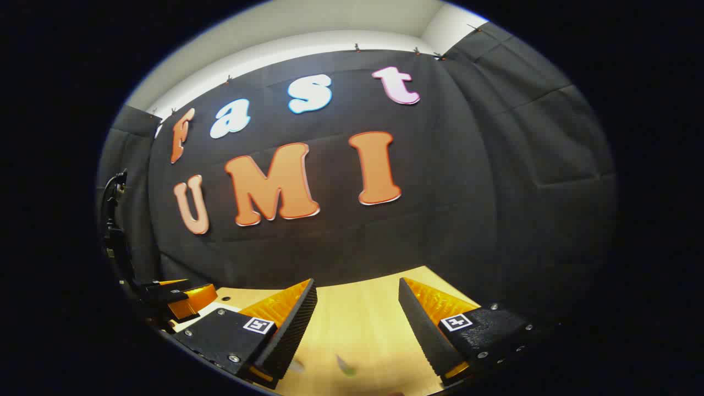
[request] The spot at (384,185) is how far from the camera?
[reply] 656 mm
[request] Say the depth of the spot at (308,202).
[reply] 629 mm
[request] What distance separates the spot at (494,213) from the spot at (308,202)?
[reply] 781 mm
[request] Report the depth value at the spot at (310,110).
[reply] 583 mm
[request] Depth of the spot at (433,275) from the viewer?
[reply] 608 mm
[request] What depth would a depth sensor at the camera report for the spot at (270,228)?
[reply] 629 mm
